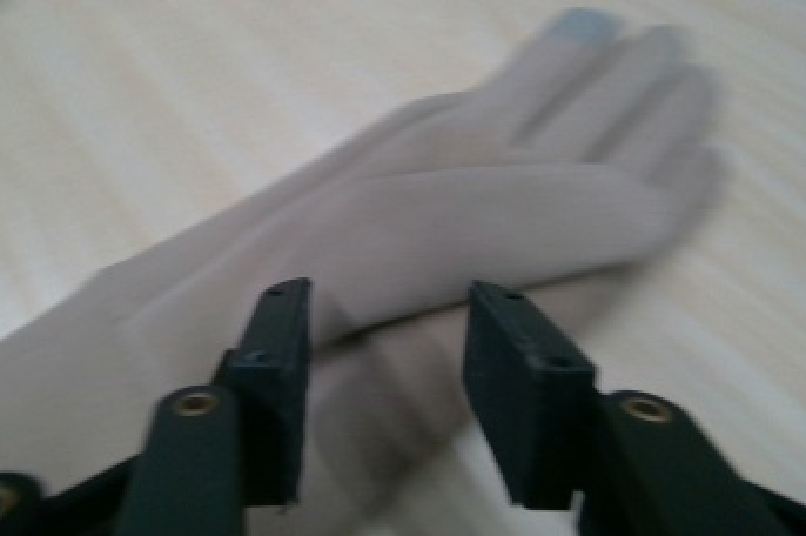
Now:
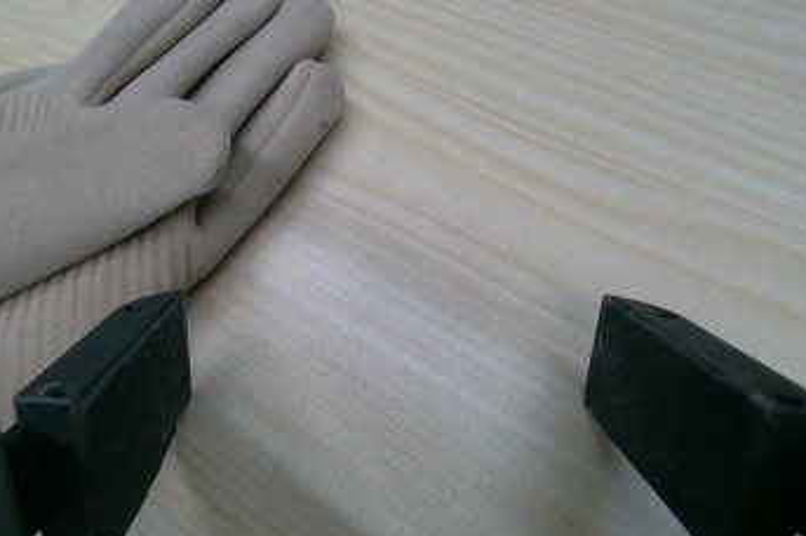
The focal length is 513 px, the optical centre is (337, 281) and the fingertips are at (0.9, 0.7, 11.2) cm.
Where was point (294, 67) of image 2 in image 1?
[681, 144]
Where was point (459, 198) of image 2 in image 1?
out of view
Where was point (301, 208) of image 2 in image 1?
[669, 280]
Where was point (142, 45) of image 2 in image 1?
[551, 93]
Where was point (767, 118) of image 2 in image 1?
out of view
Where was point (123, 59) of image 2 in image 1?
[536, 107]
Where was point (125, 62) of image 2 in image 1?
[536, 105]
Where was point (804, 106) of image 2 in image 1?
out of view
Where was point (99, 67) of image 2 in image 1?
[521, 113]
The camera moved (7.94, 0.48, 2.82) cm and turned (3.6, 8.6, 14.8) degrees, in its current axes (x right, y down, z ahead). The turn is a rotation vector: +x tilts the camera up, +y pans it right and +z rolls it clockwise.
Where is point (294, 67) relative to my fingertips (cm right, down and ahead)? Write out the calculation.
Match in image 1: (681, 144)
Lens distortion: small
With the camera's turn undone = (681, 144) rotated by (-3.6, -8.6, -14.8) degrees = (538, 121)
Shift in x = 538 - 294 = 244 px
Pixels from centre = 538 - 337 = 201 px
Depth = (focal length · move right - pixels from centre · move ahead) / shift = (513 · 7.94 - 201 · 2.82) / 244 = (4073.22 - 566.82) / 244 = 3506.4 / 244 = 14.4 cm
Right of the camera = (x - centre x) · depth / focal length = (294 - 337) · 14.4 / 513 = -1.2 cm
Down from the camera = (y - centre y) · depth / focal length = (67 - 281) · 14.4 / 513 = -6.0 cm
From the fingertips = (right, down, depth) - fingertips = (-1.2, -6.0, 14.4) - (0.9, 0.7, 11.2) = (-2.1, -6.7, 3.2) cm
Between the fingers? no
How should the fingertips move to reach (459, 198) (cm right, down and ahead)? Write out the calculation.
Match in image 1: out of view, so can't triangulate
Estimated depth ≈ 13.1 cm
Right of the camera = (x - centre x) · depth / focal length = (459 - 337) · 13.1 / 513 = 3.1 cm
Down from the camera = (y - centre y) · depth / focal length = (198 - 281) · 13.1 / 513 = -2.1 cm
From the fingertips = (right, down, depth) - fingertips = (3.1, -2.1, 13.1) - (0.9, 0.7, 11.2) = (2.2, -2.8, 1.9) cm
Between the fingers? no
